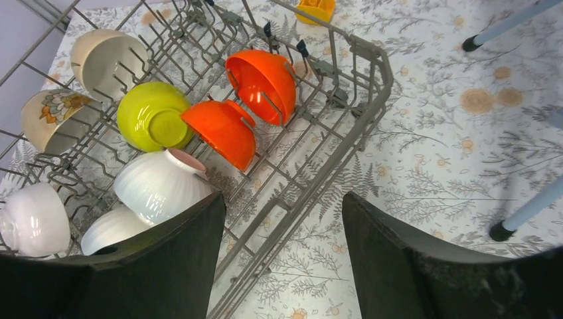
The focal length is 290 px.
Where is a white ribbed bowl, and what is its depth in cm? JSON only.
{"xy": [159, 189], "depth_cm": 31.0}
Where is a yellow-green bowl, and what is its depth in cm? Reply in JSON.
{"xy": [153, 129], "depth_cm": 40.0}
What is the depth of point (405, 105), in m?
0.420
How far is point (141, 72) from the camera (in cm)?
49.7
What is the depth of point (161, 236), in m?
0.087
